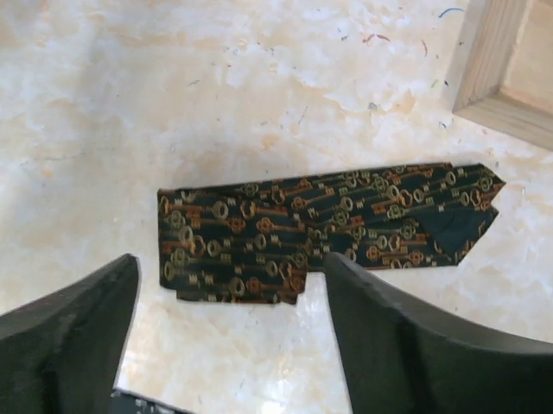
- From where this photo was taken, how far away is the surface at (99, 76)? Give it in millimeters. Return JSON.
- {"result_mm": 265}
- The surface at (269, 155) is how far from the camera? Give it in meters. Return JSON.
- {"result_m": 0.283}
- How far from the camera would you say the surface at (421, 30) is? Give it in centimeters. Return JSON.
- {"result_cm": 30.7}
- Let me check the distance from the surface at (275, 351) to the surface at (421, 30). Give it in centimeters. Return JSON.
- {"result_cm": 27.5}
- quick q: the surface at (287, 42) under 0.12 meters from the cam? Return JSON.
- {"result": false}
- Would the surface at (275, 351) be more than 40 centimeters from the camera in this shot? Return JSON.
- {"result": false}
